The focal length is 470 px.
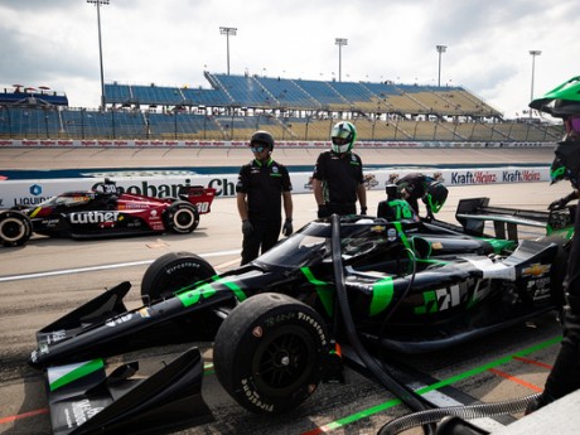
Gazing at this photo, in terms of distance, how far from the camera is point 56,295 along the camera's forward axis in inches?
239

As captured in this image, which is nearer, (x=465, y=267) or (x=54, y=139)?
(x=465, y=267)

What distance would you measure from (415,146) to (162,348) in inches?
1591

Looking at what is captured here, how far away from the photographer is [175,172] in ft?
71.3

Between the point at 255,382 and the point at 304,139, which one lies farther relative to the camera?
the point at 304,139

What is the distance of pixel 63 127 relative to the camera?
39.6m

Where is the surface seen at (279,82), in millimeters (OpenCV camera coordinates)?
(-1366, -17294, 60623)

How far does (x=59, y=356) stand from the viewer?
3239 millimetres

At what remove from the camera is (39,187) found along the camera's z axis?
51.8 feet

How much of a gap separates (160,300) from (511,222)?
416 cm

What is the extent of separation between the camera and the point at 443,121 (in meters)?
53.5

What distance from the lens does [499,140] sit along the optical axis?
4952 cm

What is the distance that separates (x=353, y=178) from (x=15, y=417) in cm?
417

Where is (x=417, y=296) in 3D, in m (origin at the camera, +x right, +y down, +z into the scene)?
(1.07, 0.66, 3.92)

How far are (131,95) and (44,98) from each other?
8546mm

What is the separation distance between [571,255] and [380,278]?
6.45 feet

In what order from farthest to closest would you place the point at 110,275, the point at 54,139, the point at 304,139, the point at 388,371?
the point at 304,139 → the point at 54,139 → the point at 110,275 → the point at 388,371

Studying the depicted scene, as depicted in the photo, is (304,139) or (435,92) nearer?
(304,139)

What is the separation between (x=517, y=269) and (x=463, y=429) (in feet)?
9.00

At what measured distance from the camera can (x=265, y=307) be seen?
299 centimetres

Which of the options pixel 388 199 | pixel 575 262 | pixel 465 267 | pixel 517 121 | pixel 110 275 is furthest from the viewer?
pixel 517 121

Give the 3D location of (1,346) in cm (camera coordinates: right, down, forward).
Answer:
(-269, 120, 446)

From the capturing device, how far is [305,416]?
3.16 metres
